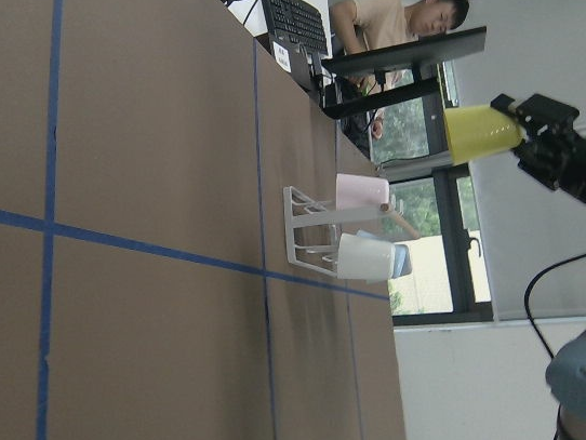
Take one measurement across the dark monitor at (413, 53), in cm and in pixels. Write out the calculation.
Physical size ≈ 32.0 cm
Edges: (329, 70), (485, 40)
Size in pixels = √((485 - 329)² + (70 - 40)²) = 159 px
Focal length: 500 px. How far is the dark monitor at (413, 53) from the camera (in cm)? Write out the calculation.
Distance from the camera = focal length · physical size / size in pixels = 500 · 32.0 / 159 = 100.6 cm
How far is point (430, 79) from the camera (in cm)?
120.4
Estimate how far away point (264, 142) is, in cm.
81.5
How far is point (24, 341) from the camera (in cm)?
37.1
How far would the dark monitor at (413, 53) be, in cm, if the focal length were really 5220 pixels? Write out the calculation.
Distance from the camera = focal length · physical size / size in pixels = 5220 · 32.0 / 159 = 1050.6 cm
